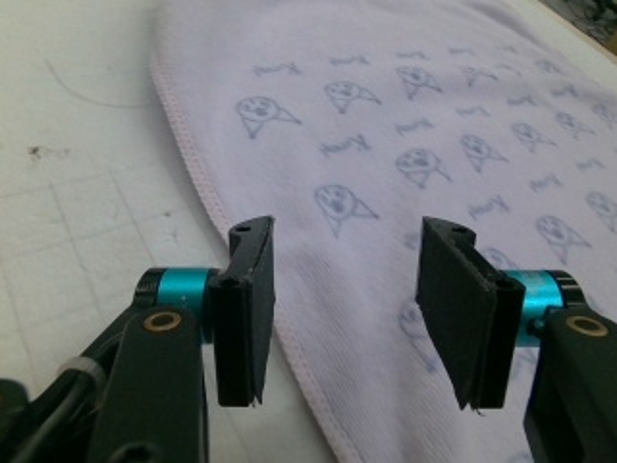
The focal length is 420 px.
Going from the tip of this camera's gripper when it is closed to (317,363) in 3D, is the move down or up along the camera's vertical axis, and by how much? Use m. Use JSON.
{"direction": "down", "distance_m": 0.035}

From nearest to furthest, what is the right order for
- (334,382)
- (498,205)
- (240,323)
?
(240,323) < (334,382) < (498,205)

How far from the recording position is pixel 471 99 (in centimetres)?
26.3

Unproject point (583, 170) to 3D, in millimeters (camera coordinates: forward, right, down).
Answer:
(257, 170, -38)

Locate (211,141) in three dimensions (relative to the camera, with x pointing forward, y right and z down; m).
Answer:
(0.169, -0.040, -0.036)

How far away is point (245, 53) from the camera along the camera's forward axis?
0.214 metres

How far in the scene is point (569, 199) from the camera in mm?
232

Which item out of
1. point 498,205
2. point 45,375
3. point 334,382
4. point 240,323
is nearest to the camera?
point 240,323

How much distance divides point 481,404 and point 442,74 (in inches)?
9.42

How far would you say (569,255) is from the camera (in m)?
0.201

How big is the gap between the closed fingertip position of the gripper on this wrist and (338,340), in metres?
0.037

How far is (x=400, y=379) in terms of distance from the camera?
0.441 ft

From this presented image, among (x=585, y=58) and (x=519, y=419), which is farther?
(x=585, y=58)

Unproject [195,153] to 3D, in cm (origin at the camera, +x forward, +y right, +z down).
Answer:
(16.1, -4.4, -3.0)

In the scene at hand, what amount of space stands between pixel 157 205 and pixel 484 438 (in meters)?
0.133

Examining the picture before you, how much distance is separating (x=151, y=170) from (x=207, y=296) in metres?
0.095

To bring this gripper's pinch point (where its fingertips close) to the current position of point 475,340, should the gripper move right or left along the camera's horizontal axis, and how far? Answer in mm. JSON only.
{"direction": "right", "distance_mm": 21}

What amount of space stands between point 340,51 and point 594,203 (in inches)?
6.72

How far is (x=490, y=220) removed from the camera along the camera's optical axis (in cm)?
19.9

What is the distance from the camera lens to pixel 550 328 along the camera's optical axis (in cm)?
6.9

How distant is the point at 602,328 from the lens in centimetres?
6.8

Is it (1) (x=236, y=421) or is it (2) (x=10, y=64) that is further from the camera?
(2) (x=10, y=64)

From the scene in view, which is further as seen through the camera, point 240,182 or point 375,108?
point 375,108

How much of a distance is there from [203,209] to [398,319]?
0.080 metres

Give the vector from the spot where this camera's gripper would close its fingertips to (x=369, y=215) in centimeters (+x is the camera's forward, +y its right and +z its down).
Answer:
(6.2, 1.5, -1.3)

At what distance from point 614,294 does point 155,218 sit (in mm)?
204

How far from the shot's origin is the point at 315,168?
179 millimetres
